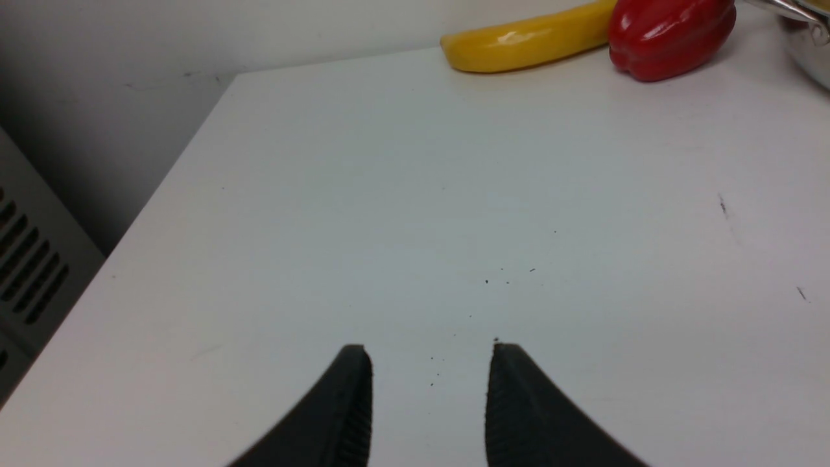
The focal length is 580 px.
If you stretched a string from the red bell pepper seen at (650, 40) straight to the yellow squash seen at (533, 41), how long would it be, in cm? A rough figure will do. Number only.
9
